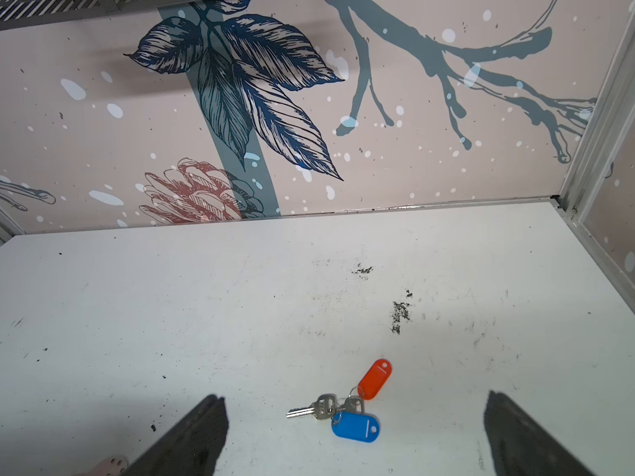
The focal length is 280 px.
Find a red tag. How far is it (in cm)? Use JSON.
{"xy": [375, 379], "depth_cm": 31.8}
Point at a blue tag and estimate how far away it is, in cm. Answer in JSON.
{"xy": [355, 426], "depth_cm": 28.5}
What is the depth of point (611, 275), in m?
0.394
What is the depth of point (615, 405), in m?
0.278
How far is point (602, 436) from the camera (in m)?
0.262
